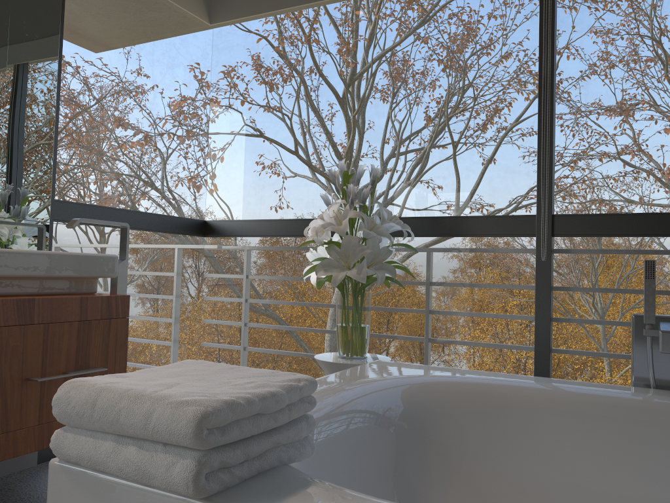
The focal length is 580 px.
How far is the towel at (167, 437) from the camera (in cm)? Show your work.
Opposite edges: (52, 410), (314, 428)
Real size ≈ 43.4 cm
Size in pixels = sqrt((314 - 52)^2 + (428 - 410)^2) = 263 px
Distance from the camera = focal length * real size / size in pixels = 580 * 43.4 / 263 = 95.7 cm
